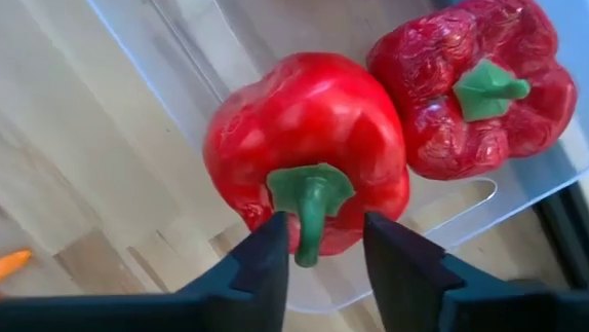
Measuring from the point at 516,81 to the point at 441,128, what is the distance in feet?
0.096

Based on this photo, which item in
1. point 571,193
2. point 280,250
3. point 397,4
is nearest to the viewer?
point 280,250

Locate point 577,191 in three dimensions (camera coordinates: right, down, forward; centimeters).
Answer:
(17.3, 1.6, 19.8)

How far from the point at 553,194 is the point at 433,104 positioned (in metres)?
0.140

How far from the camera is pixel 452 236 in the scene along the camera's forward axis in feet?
0.696

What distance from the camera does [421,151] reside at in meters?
0.126

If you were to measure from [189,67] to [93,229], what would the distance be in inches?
4.69

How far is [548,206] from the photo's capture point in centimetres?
20.6

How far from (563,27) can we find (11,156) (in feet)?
1.065

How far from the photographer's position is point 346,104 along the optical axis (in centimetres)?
10.8

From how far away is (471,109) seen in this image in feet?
0.396

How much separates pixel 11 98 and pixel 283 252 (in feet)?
0.652

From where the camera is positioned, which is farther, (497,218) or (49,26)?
(497,218)

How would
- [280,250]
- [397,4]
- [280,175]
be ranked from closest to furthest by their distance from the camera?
[280,250]
[280,175]
[397,4]

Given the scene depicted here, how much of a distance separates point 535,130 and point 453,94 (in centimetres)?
3.5

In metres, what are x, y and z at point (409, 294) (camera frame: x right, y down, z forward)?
(0.025, 0.028, 0.072)

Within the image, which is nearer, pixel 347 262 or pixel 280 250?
pixel 280 250

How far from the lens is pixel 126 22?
0.585 feet

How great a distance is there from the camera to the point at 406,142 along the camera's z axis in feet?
0.417

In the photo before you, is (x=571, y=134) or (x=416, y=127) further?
(x=571, y=134)

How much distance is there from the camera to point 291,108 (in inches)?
4.23

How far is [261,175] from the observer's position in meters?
0.118

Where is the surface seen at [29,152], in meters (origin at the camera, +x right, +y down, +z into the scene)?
(-0.156, -0.008, 0.196)
